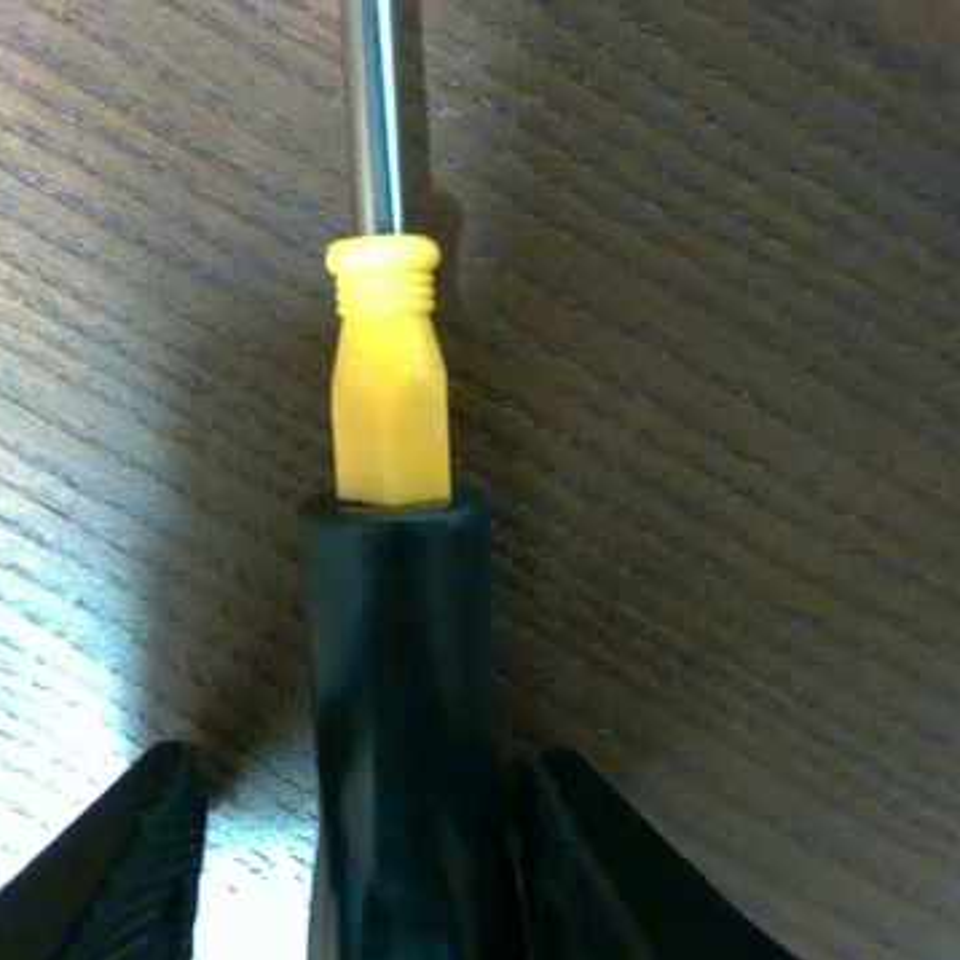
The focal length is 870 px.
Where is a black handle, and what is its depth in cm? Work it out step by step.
Position in the image: (411, 872)
Endpoints: (318, 731), (492, 727)
Apparent size = √((492 − 318)² + (731 − 727)²) = 174 px
Actual size ≈ 1.6 cm
Distance from the camera = focal length × actual size / apparent size = 870 × 1.6 / 174 = 8.0 cm
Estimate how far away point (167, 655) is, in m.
0.096
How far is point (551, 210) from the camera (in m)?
0.085
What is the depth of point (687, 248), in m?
0.085
